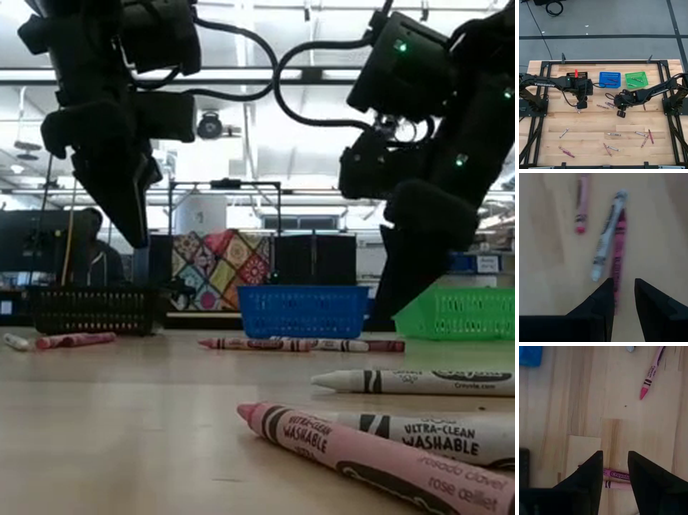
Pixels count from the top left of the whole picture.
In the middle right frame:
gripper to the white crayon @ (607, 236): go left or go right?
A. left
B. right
A
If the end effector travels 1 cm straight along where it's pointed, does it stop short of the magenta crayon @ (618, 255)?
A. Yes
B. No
A
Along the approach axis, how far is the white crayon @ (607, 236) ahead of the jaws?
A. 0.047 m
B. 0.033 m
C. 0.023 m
B
